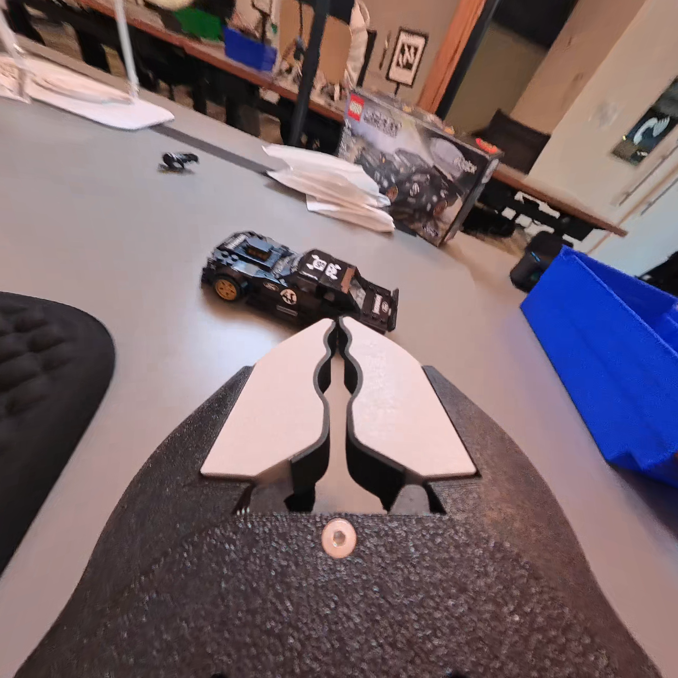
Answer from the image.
camera range to the blue bin located at (605, 348)	29.2 cm
lens-to-spot at pixel (62, 361) distance	13.7 cm
the car located at (293, 280) distance from lens	22.3 cm
the spot at pixel (401, 594) camera range	4.3 cm
depth order the spot at pixel (273, 378) vs the spot at pixel (471, 321) - farther	the spot at pixel (471, 321)
